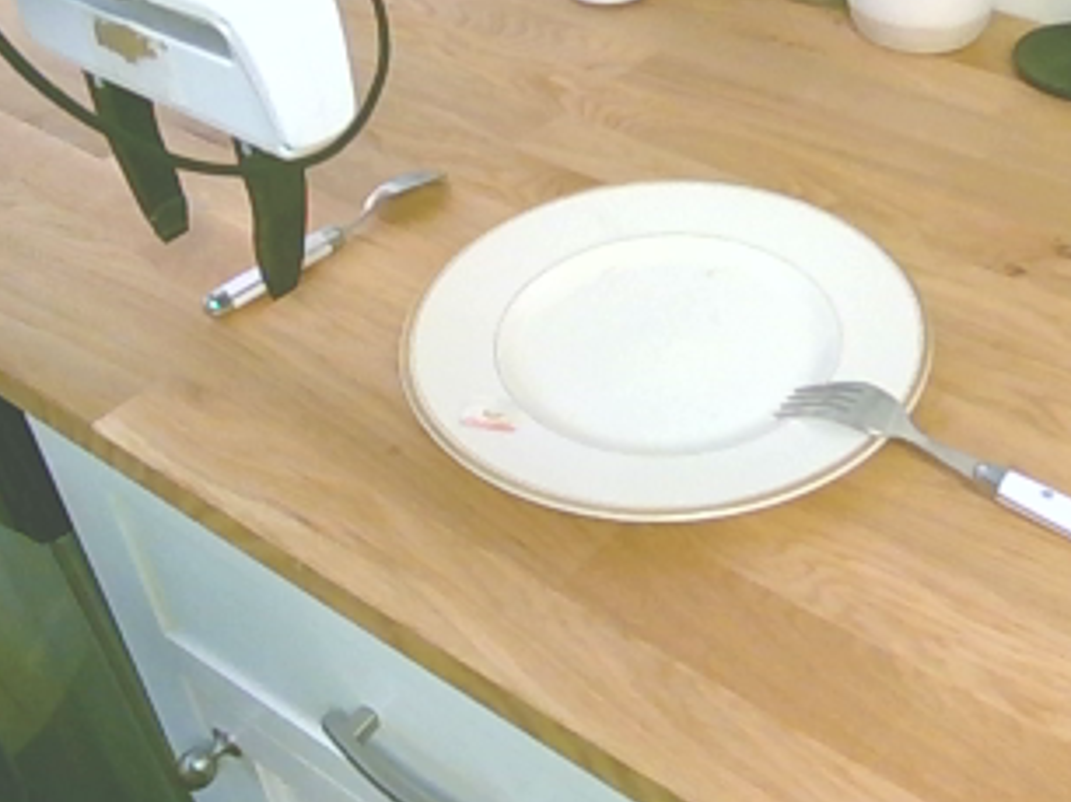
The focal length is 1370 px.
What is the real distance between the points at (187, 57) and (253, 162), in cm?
5.2
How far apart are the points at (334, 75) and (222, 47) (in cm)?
4.6
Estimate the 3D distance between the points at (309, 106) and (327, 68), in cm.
1.8
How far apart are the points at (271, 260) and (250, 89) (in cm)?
10.5
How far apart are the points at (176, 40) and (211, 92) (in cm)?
2.6
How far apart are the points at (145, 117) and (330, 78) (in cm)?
15.1
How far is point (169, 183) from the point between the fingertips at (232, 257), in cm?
5.0
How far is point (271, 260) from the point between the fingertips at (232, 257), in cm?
5.6
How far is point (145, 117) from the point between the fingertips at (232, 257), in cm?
7.9
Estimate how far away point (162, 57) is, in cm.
59.5
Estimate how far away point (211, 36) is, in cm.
56.8
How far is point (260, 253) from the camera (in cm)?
64.5
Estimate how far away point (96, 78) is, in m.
0.66
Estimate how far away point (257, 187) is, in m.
0.62
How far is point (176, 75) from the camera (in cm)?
59.5
